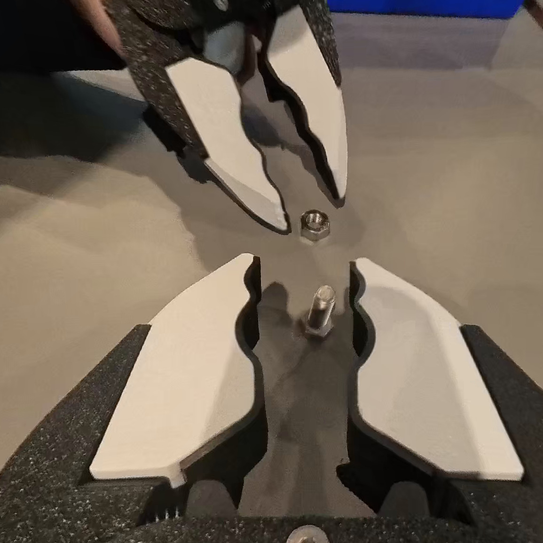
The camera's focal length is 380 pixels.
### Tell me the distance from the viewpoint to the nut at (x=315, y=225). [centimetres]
Approx. 23.0 centimetres.

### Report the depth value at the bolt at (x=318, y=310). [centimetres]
Approx. 17.6 centimetres.

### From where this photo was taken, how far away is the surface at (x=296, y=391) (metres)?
Approx. 0.180 metres.

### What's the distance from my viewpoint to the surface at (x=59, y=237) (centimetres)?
Approx. 22.2 centimetres.

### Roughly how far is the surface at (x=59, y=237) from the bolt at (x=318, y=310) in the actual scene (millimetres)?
Approx. 150 millimetres.

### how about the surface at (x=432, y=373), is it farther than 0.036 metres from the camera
Yes.

